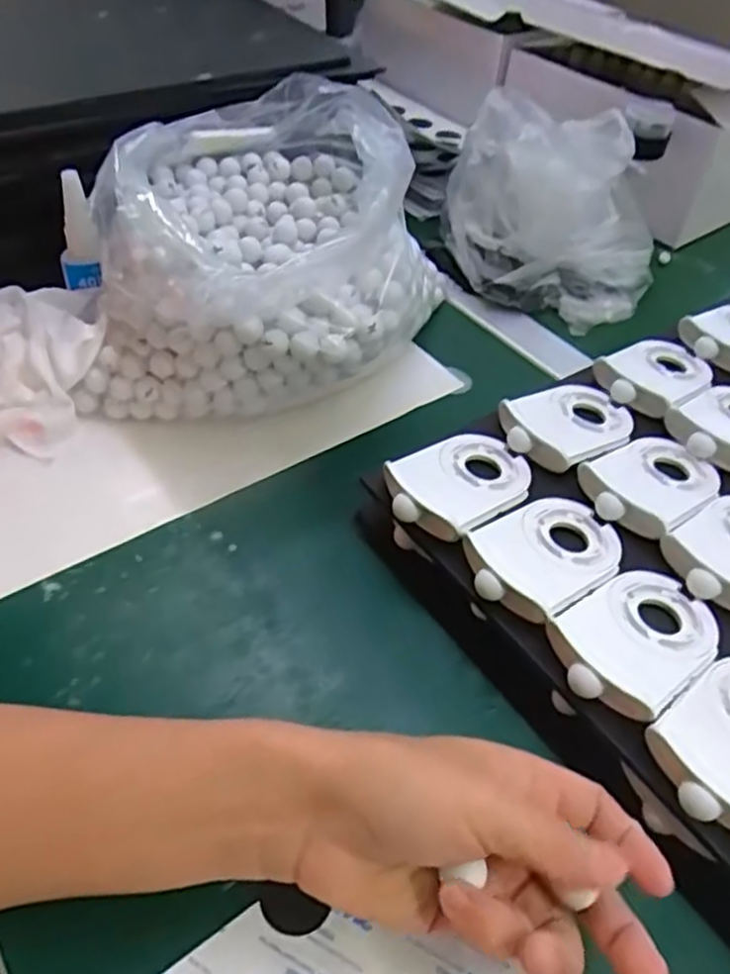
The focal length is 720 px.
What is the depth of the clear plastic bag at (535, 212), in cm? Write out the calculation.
Opposite edges: (519, 93), (521, 310)
Physical size ≈ 18.3 cm
Size in pixels = √((521 - 519)² + (310 - 93)²) = 217 px
Distance from the camera = focal length × physical size / size in pixels = 720 × 18.3 / 217 = 60.7 cm
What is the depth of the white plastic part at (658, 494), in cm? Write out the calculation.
Opposite edges: (599, 516), (690, 454)
Physical size ≈ 6.3 cm
Size in pixels = √((690 - 599)² + (516 - 454)²) = 110 px
Distance from the camera = focal length × physical size / size in pixels = 720 × 6.3 / 110 = 41.2 cm
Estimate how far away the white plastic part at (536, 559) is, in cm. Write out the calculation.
Opposite edges: (477, 593), (612, 527)
Physical size ≈ 7.7 cm
Size in pixels = √((612 - 477)² + (593 - 527)²) = 150 px
Distance from the camera = focal length × physical size / size in pixels = 720 × 7.7 / 150 = 37.0 cm
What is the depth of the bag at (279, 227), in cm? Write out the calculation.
Opposite edges: (101, 292), (442, 292)
Physical size ≈ 23.5 cm
Size in pixels = 442 - 101 = 341 px
Distance from the camera = focal length × physical size / size in pixels = 720 × 23.5 / 341 = 49.6 cm
